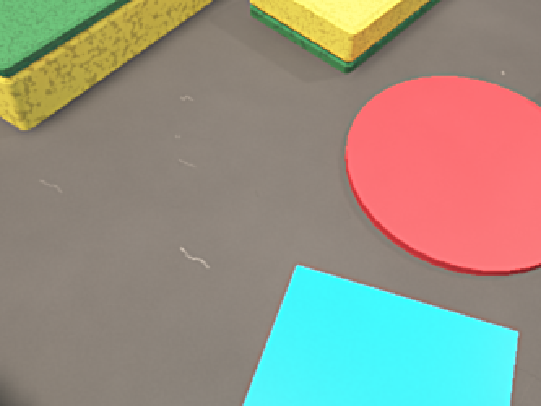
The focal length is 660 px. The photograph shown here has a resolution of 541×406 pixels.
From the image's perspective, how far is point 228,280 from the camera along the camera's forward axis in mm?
217

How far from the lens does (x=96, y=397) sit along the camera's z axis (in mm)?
194

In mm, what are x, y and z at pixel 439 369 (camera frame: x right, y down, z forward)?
(33, 32, 127)

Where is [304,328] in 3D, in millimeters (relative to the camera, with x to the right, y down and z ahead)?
(7, 25, 131)

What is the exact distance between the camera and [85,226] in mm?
229

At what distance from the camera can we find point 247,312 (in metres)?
0.21

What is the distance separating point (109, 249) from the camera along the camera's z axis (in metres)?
0.22

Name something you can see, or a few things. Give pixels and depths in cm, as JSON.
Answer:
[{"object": "coaster", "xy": [468, 176], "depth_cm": 24.1}]

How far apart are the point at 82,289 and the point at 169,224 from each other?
3.5cm

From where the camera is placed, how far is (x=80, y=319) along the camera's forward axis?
0.684ft

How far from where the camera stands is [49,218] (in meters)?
0.23

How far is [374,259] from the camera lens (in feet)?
0.73
